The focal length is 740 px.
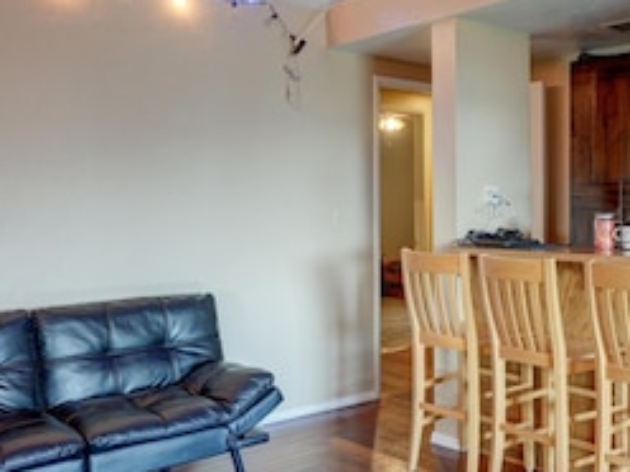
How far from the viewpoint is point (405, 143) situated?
10135 millimetres

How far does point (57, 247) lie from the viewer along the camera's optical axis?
4.14 m

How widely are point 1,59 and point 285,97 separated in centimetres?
165

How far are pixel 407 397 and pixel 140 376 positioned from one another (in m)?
2.13

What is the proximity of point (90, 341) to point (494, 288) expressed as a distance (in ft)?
6.52

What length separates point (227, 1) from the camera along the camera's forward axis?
4609mm

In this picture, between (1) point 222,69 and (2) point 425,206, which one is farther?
(2) point 425,206

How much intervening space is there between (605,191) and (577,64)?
94 centimetres

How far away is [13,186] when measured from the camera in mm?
4011

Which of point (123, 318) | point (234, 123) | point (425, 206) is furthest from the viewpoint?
point (425, 206)

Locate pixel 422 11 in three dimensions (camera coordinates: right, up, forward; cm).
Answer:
(64, 131, 423)

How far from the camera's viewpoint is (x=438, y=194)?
4.28 meters

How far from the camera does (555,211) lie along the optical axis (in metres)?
5.44

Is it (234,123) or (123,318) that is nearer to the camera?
(123,318)

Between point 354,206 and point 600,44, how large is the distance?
79.0 inches

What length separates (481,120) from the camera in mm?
4246

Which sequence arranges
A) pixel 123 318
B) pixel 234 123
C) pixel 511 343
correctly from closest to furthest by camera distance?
pixel 511 343
pixel 123 318
pixel 234 123

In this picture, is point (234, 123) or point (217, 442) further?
point (234, 123)

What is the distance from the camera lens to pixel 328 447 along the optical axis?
13.9 ft

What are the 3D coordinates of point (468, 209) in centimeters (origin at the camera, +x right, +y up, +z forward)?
(90, 16, 418)

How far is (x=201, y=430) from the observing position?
3.40 metres

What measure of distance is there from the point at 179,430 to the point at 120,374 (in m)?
0.61

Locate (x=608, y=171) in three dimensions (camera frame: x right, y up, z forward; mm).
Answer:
(1986, 437, 4775)
